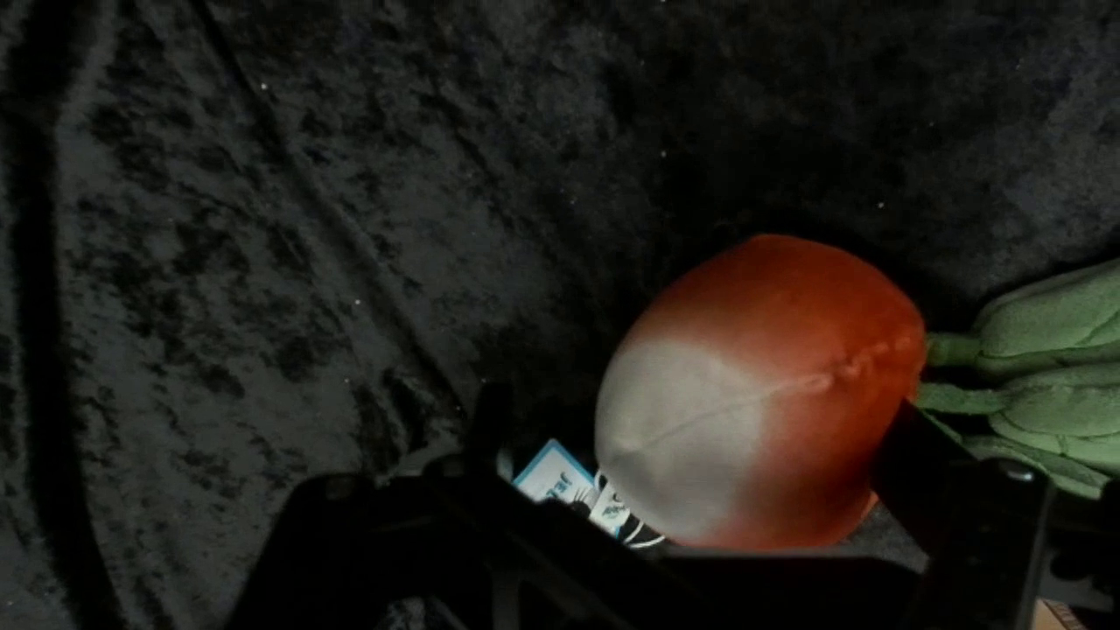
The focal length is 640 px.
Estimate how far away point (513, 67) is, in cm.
15.9
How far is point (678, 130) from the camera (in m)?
0.162
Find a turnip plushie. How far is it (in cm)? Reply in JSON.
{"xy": [770, 386], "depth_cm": 13.2}
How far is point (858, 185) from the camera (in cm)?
16.5
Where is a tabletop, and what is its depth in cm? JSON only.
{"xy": [263, 289], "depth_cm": 18.6}
